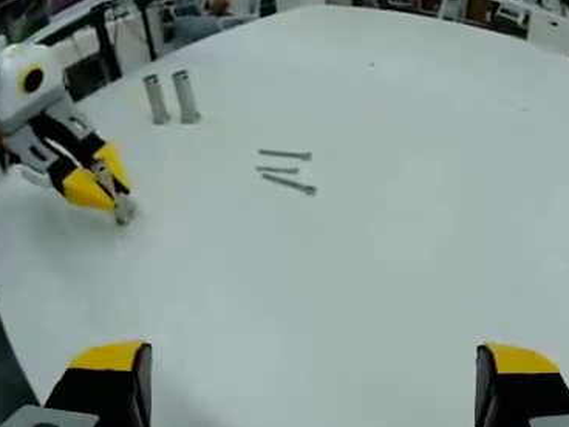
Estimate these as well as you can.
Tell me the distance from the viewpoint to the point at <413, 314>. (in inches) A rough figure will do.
Along the camera's viewing axis, the point at <413, 314> is 7 inches out.
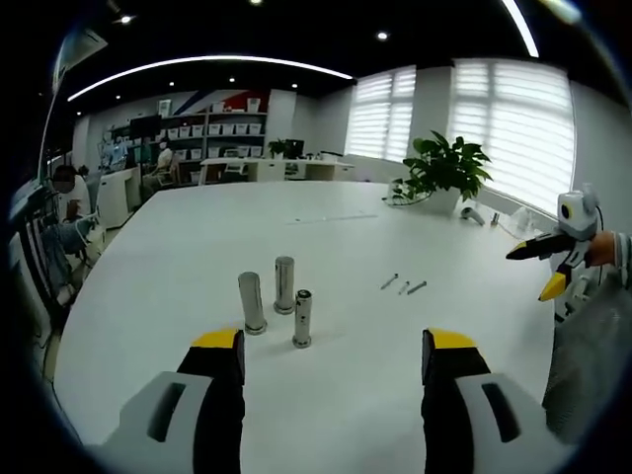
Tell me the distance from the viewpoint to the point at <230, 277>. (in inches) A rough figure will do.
Along the camera's viewing axis, the point at <230, 277> is 11 inches out.
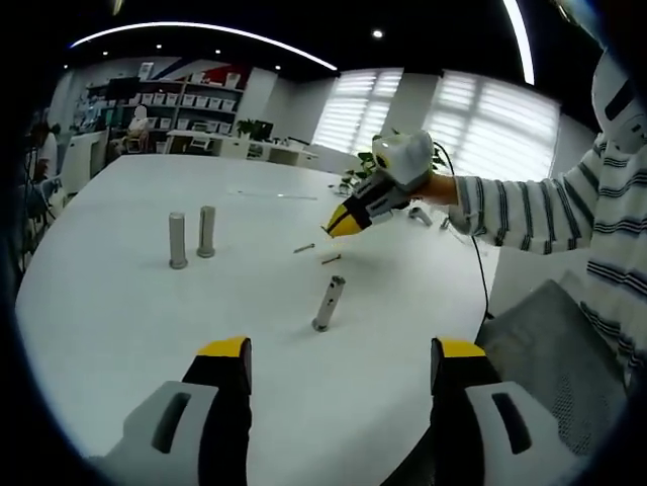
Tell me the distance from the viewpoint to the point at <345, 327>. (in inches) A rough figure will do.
Along the camera's viewing axis, the point at <345, 327> is 9 inches out.
